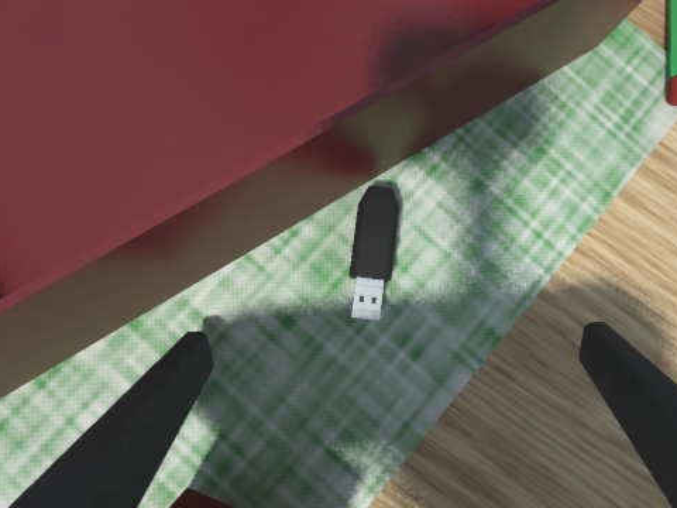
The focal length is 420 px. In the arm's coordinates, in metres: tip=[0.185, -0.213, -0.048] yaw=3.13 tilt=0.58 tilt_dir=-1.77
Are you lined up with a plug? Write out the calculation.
Plug: pixel (373, 250)
Where the gripper would land: (389, 342)
Error right in the picture ≈ -0.005 m
Error up in the picture ≈ 0.027 m
Picture right, in the arm's axes = (cos(yaw), sin(yaw)) = (cos(3.13), sin(3.13)) = (-1.000, 0.012)
Picture up, in the arm's axes = (-sin(yaw), cos(yaw)) = (-0.012, -1.000)
Move = error right × picture right + error up × picture up = -0.005 × (-1.000, 0.012) + 0.027 × (-0.012, -1.000) = (0.005, -0.027) m
Goal = tip + move = (0.185, -0.213) + (0.005, -0.027) = (0.190, -0.240) m
Distance to move = √(0.005² + (-0.027)²) = 0.027 m
Lined up (within 0.02 m)? 0.027 ≥ 0.02, so no
